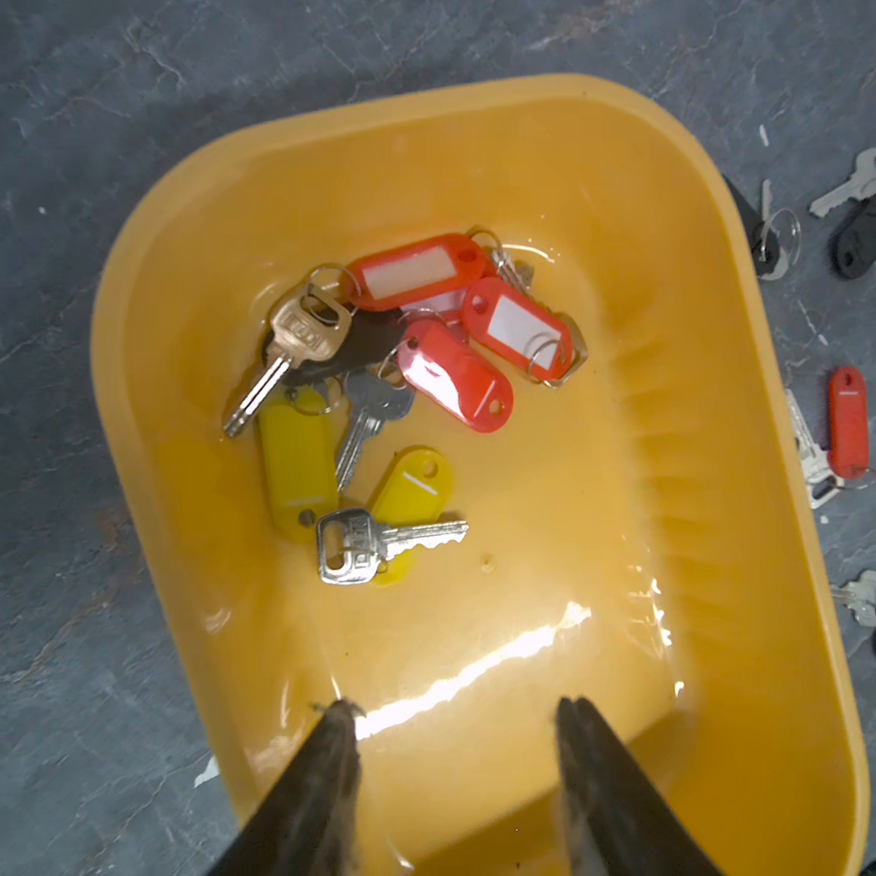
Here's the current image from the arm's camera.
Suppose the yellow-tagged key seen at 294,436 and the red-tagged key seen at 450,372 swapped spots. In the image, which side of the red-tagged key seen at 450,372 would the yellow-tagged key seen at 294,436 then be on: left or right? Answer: right
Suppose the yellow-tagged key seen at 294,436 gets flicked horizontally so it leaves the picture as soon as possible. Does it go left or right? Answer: left
